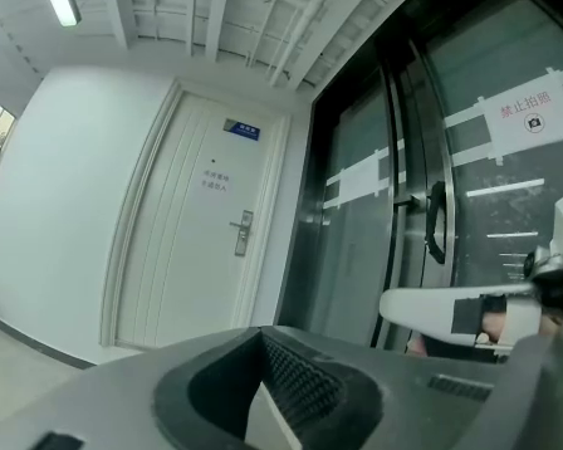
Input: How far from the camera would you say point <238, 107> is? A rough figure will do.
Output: 145 cm
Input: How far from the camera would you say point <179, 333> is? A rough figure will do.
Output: 110 cm
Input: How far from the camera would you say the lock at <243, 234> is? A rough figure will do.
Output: 136 cm
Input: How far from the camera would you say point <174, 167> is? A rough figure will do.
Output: 123 cm
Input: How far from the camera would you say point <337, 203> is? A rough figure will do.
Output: 126 cm
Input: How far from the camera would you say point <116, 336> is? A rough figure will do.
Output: 92 cm
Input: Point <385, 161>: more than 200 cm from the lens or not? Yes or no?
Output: no
